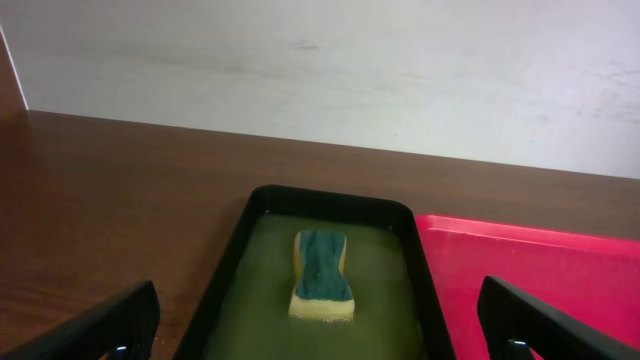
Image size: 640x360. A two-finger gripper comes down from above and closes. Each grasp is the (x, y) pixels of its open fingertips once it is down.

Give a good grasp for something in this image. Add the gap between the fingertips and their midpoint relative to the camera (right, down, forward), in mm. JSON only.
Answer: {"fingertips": [[283, 278], [352, 282]], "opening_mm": 67, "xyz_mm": [-2, 96, 312]}

